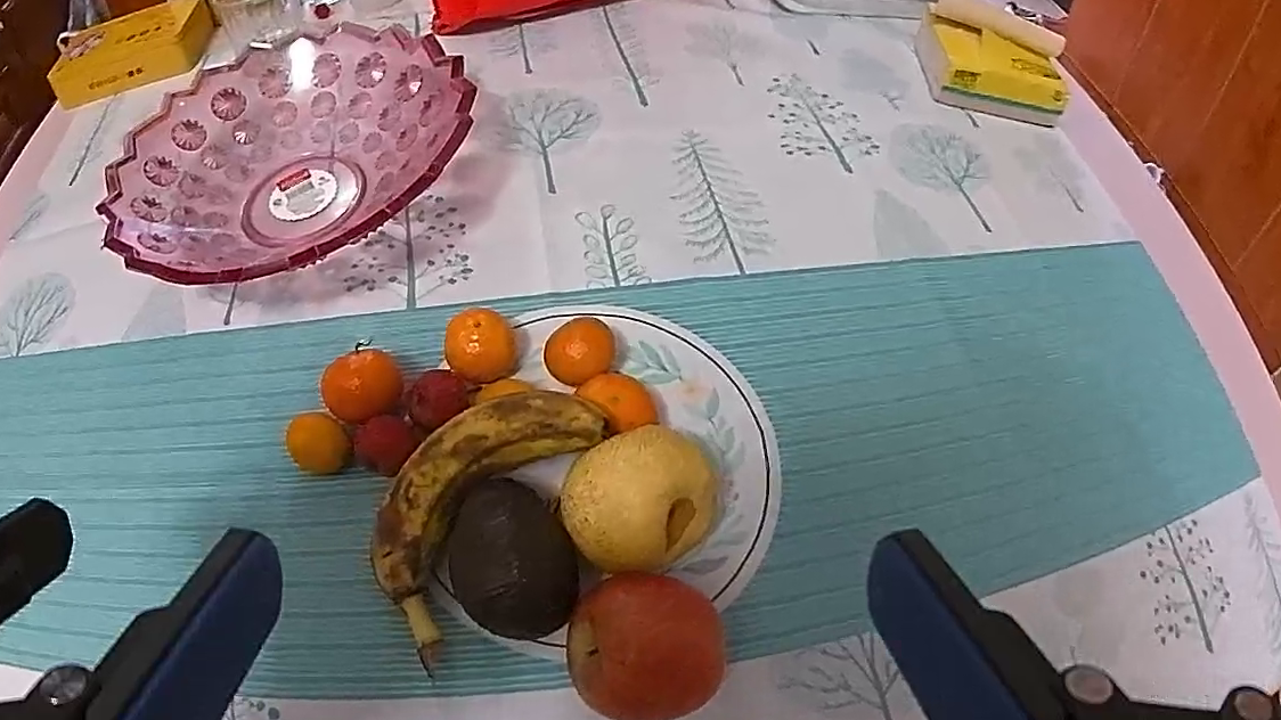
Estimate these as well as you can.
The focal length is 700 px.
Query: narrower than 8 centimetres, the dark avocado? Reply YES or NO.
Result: YES
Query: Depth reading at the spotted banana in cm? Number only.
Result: 32.2
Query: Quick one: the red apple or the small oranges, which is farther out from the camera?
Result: small oranges
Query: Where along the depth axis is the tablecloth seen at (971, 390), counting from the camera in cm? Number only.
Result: 37.9
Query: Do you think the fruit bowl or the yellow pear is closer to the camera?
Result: yellow pear
